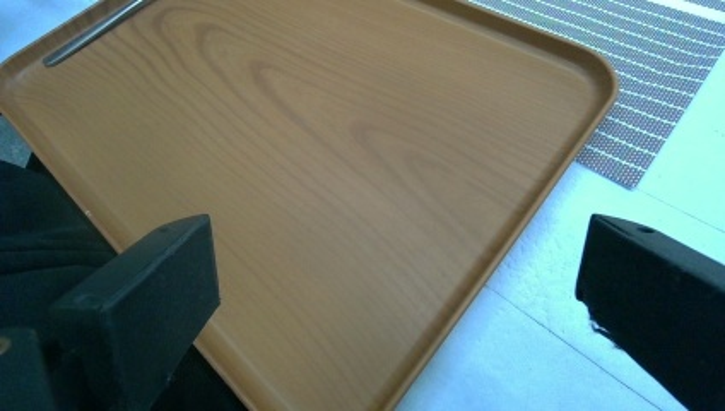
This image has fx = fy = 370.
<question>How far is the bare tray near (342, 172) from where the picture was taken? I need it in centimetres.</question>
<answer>~21.6cm</answer>
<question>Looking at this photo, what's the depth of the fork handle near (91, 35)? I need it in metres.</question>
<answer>~0.308m</answer>
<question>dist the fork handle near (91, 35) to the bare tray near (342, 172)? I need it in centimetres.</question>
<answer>~26.4cm</answer>
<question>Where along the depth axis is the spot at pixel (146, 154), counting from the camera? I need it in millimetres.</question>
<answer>~239mm</answer>
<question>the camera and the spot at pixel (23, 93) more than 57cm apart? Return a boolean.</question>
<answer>false</answer>
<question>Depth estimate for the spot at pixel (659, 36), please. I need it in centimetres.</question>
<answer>~24.0cm</answer>
